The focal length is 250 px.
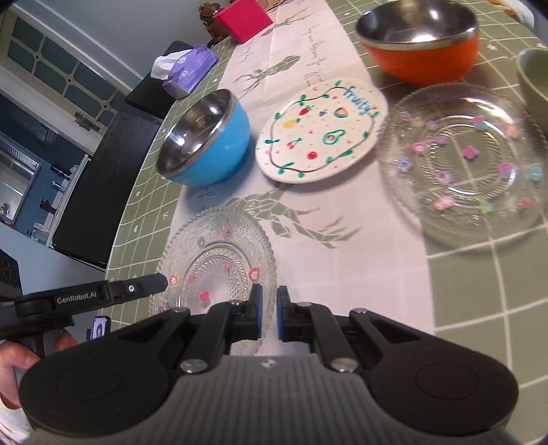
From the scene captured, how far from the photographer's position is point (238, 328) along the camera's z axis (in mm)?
92

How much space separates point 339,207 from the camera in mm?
199

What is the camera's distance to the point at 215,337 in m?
0.070

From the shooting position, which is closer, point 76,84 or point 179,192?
point 179,192

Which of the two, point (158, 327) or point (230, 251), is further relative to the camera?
point (230, 251)

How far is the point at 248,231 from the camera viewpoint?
0.635ft

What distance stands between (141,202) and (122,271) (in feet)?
0.462

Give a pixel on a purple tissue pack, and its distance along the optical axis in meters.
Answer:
(186, 70), 0.566 meters

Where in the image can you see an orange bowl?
(421,41)

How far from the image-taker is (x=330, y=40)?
1.082 ft

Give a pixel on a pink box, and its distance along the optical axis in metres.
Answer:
(245, 20), 0.527 metres

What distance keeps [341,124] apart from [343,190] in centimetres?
7.5

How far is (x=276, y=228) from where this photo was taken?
22.7 centimetres

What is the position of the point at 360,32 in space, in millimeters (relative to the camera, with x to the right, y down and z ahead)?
(87, -190, 179)

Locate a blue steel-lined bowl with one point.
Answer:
(205, 140)

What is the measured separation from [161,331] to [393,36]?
1.003 feet

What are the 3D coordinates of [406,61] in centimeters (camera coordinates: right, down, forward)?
(11.1, -13.9, 15.3)

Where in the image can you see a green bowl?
(532, 79)

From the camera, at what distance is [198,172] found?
25.5 centimetres

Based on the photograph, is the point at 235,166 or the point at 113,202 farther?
the point at 113,202

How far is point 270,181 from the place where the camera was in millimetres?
259

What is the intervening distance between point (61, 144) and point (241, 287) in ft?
7.232
